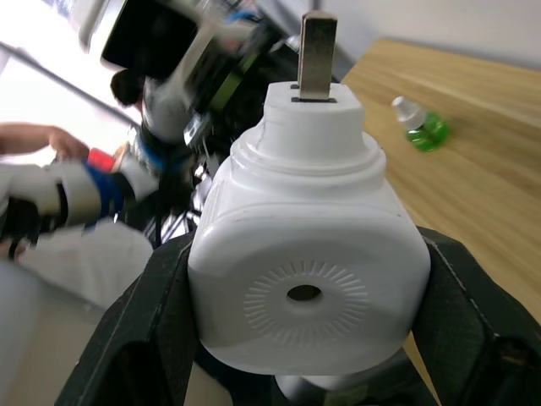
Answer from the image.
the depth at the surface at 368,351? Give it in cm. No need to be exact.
Around 9 cm.
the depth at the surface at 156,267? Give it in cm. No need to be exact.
Around 8 cm.
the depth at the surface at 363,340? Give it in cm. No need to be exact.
Around 9 cm.
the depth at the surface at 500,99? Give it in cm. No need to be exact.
Around 35 cm.
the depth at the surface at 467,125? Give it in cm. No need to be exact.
Around 37 cm.
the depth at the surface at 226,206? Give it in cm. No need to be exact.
Around 7 cm.
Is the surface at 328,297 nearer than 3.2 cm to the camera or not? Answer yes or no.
no
